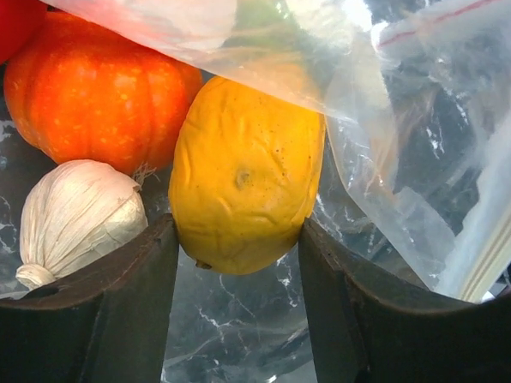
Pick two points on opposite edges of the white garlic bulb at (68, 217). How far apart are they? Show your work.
True span: about 4.7 cm
Edges: (20, 244), (135, 181)
Apparent span = sqrt((135 - 20)^2 + (244 - 181)^2) = 131 px
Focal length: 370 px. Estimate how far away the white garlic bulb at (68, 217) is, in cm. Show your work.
Depth = focal length * true span / apparent span = 370 * 4.7 / 131 = 13.3 cm
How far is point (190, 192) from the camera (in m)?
0.123
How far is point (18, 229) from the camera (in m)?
0.179
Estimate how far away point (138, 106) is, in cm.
14.5
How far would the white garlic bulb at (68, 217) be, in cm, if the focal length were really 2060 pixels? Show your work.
Depth = focal length * true span / apparent span = 2060 * 4.7 / 131 = 73.9 cm
